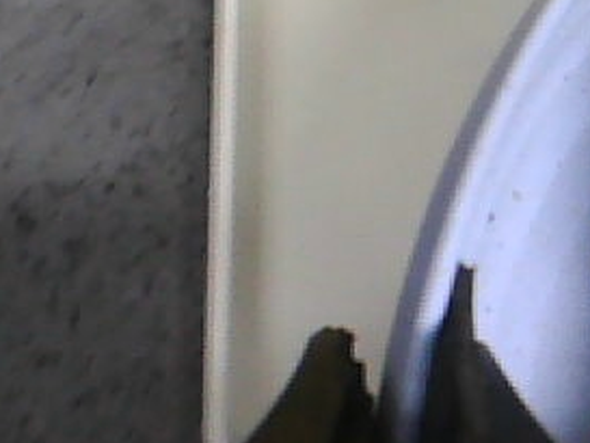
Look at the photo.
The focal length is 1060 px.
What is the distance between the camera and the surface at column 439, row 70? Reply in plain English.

It's about 26.7 cm away.

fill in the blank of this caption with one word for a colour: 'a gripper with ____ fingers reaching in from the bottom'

black

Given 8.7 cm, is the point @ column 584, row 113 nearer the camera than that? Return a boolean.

false

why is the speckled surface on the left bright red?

it's not red, it's grey

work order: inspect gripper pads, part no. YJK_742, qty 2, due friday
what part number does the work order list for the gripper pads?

YJK_742

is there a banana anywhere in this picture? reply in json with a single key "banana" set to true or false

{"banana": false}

